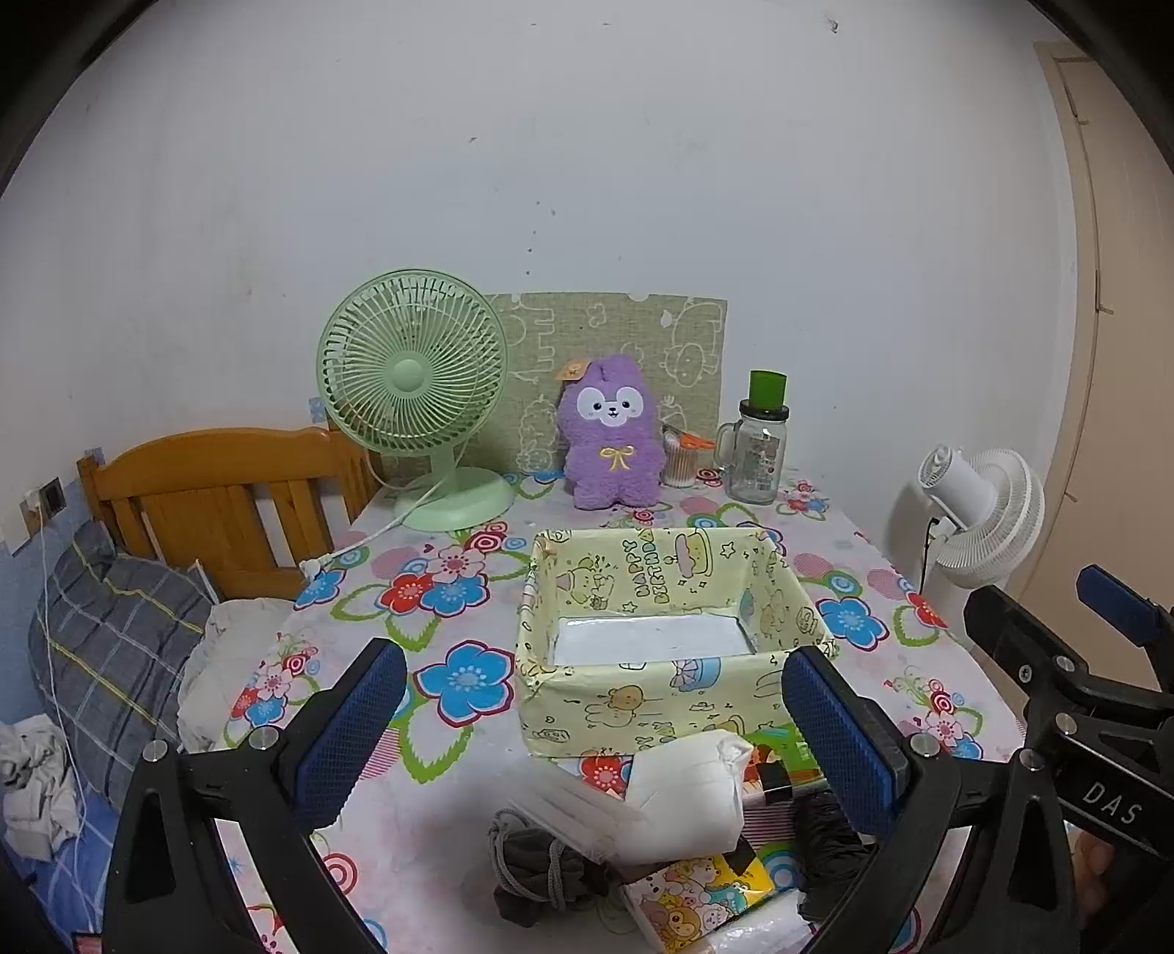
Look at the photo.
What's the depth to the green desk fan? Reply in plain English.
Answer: The distance between the lens and the green desk fan is 41.7 cm.
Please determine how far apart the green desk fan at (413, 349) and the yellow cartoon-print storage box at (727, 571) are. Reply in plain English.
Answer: The actual distance between the green desk fan at (413, 349) and the yellow cartoon-print storage box at (727, 571) is close to 37.5 cm.
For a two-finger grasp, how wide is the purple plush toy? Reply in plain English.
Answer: The purple plush toy has a width of 12.7 cm.
